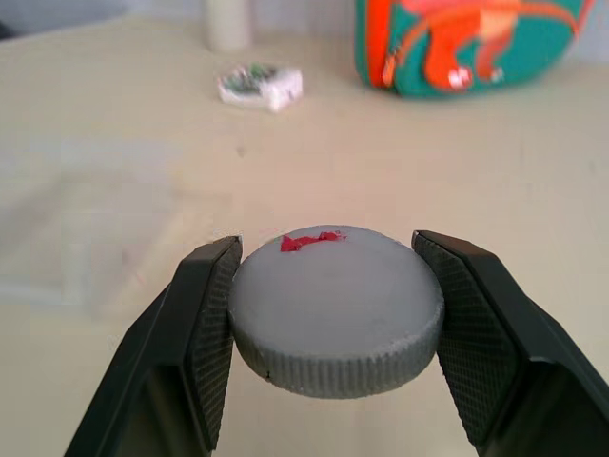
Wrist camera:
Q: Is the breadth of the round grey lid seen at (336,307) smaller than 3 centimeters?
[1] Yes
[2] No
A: [2]
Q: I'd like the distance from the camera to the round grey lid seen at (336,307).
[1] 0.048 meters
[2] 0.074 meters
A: [2]
